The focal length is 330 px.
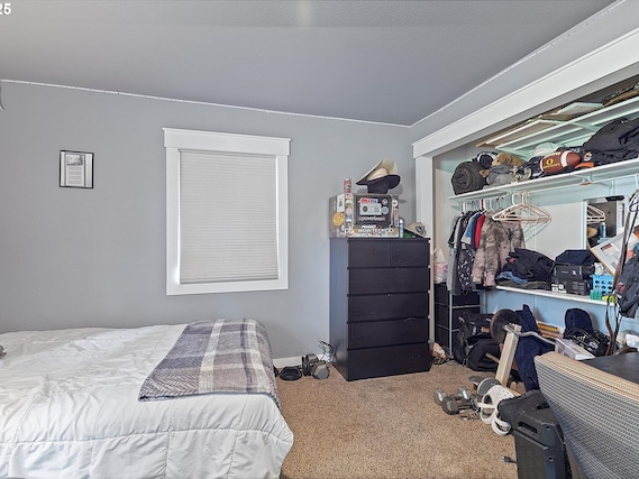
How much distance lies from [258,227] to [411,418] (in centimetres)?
199

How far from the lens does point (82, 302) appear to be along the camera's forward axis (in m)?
2.65

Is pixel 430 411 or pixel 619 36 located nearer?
pixel 619 36

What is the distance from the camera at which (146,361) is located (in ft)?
5.87

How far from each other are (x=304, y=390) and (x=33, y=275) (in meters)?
2.33

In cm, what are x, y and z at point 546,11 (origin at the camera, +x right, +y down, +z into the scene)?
(121, -122, 174)

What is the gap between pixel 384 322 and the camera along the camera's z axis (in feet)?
9.46

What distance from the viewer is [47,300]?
258 centimetres

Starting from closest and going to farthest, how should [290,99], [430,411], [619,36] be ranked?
1. [619,36]
2. [430,411]
3. [290,99]

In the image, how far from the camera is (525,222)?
3.15 meters

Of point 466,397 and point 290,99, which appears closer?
point 466,397

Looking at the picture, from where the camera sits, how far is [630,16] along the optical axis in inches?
64.1

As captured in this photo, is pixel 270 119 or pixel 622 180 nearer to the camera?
pixel 622 180

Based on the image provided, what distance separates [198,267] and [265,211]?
31.3 inches

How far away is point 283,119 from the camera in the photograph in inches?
124

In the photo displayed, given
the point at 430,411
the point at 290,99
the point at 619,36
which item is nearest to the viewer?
the point at 619,36

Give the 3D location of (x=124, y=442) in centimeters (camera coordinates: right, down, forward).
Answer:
(-79, 82, 131)

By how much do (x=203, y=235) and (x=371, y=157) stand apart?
1.86 metres

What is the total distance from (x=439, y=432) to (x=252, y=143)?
270 centimetres

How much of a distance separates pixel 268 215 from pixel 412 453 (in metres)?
2.17

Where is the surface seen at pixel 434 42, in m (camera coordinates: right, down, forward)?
(0.71, -1.22, 2.01)

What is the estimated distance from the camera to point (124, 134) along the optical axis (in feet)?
8.98

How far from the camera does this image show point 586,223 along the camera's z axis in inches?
104
